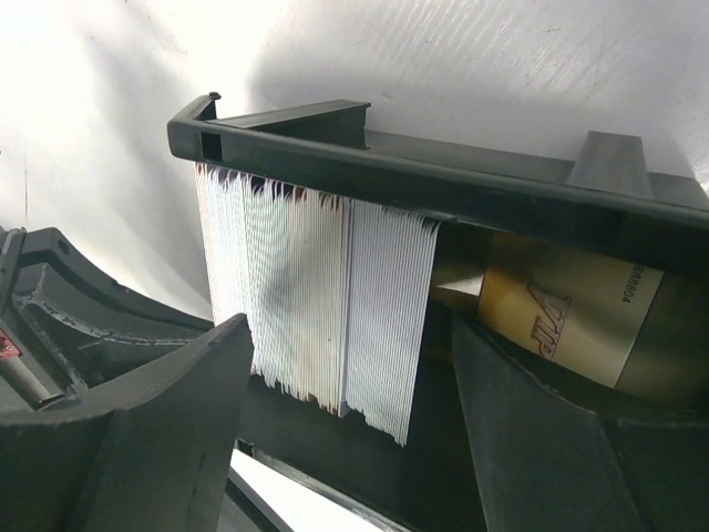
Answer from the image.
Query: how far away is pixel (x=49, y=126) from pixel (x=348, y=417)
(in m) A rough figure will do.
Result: approx. 0.27 m
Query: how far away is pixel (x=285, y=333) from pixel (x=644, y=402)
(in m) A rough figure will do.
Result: approx. 0.12 m
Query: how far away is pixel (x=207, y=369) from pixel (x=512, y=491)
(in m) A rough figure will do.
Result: approx. 0.07 m
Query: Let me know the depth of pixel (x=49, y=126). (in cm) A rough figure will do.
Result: approx. 28 cm
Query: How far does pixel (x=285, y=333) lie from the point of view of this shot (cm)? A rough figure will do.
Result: approx. 16 cm
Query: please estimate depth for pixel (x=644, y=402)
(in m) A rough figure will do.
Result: approx. 0.08 m
